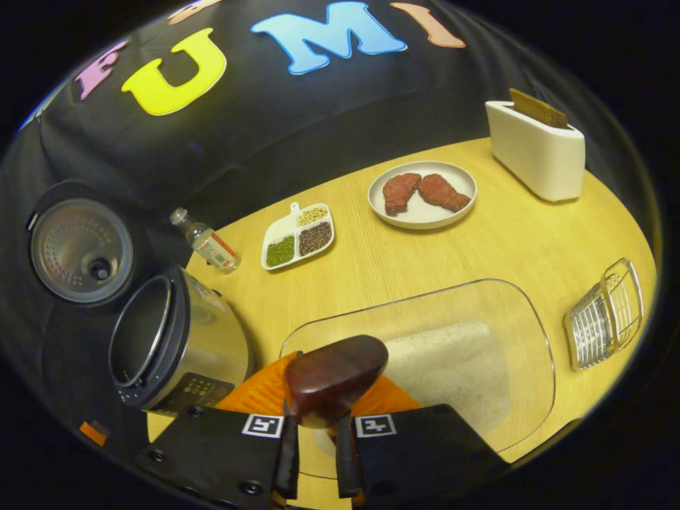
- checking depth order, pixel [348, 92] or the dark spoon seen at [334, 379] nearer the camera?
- The nearer one is the dark spoon seen at [334, 379].
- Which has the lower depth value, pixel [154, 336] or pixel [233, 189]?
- Pixel [154, 336] is closer.
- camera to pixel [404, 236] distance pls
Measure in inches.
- 14.8 inches or so.
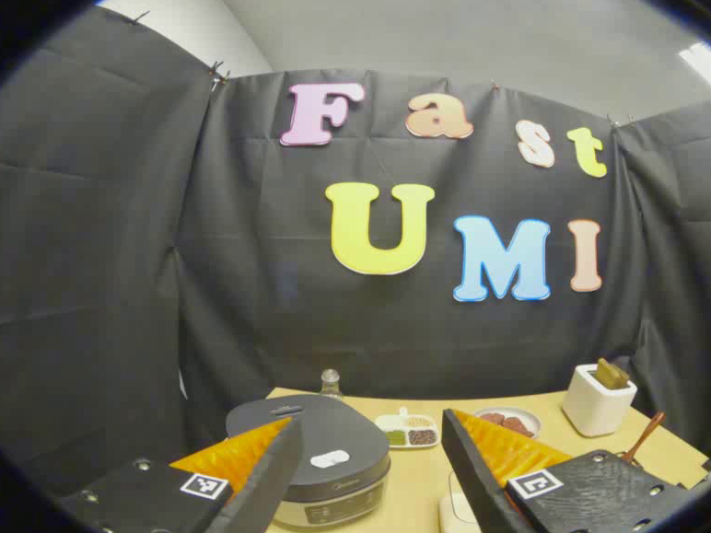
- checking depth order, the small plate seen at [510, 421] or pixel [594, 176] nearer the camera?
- The nearer one is the small plate seen at [510, 421].
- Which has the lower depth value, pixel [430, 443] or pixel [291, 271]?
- Pixel [430, 443] is closer.
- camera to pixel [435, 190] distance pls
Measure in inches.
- 36.2 inches or so.
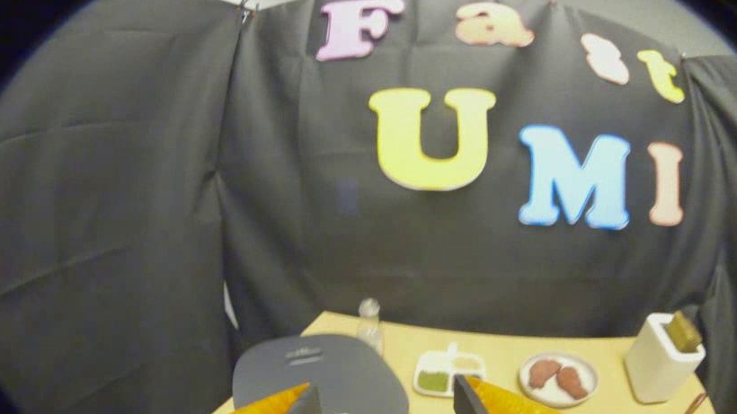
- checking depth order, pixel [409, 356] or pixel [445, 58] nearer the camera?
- The nearer one is pixel [409, 356].
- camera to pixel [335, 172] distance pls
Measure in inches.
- 32.4 inches or so.
